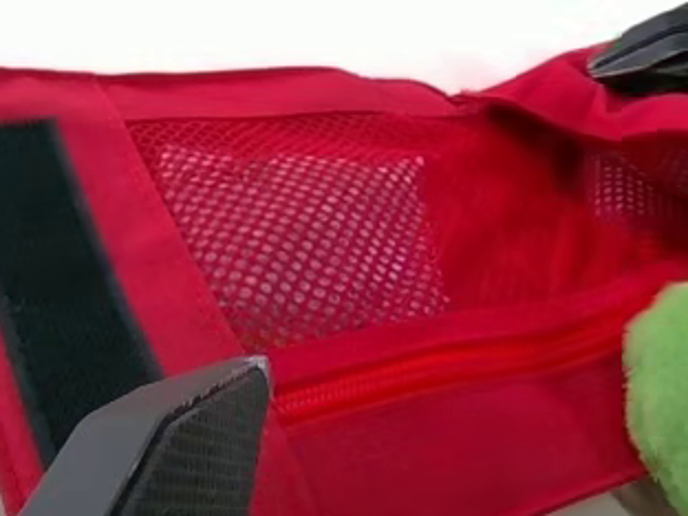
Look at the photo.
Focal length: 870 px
Let me know the depth of the point at [545, 142].
Answer:
The camera is 276 mm from the point at [545, 142].
For this image, determine the depth of the point at [633, 159].
Answer:
255 mm from the camera.
nearer the camera? the point at [512, 148] or the point at [583, 329]
Answer:
The point at [583, 329], I think.
